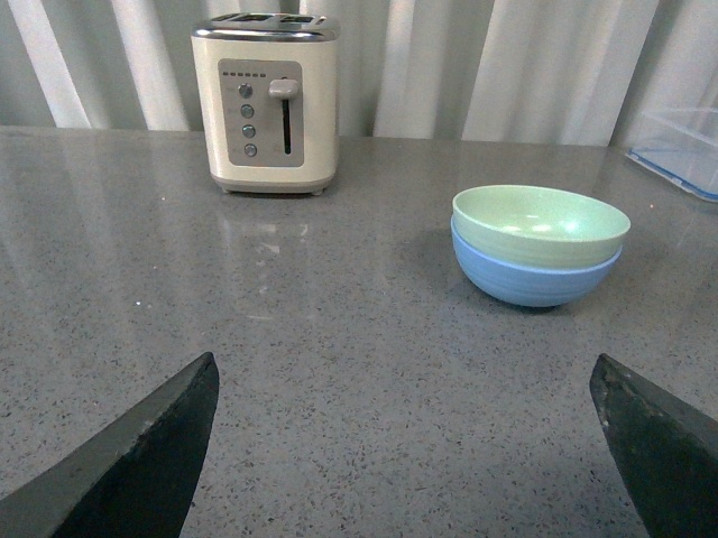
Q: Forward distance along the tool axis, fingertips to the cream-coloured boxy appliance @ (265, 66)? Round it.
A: For the fingertips to be even with the cream-coloured boxy appliance @ (265, 66), the arm must advance 42 cm.
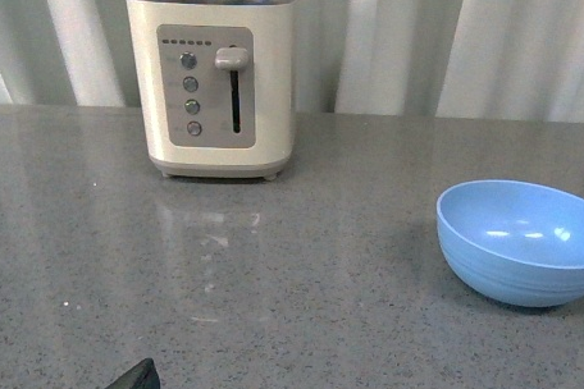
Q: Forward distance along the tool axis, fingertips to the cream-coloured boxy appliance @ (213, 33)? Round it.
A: For the fingertips to be even with the cream-coloured boxy appliance @ (213, 33), the arm must advance 42 cm.
